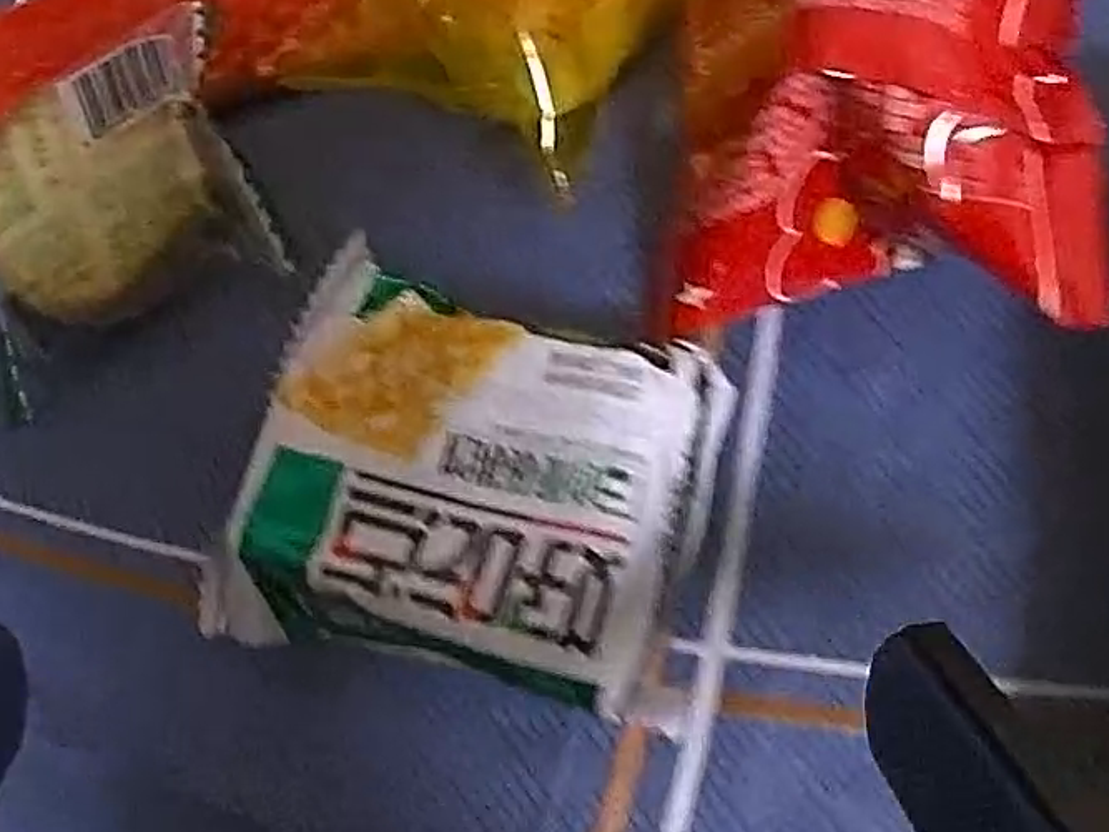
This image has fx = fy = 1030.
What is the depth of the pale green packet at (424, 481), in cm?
15.1
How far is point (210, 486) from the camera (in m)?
0.18
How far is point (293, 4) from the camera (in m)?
0.22
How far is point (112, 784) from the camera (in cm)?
16.5
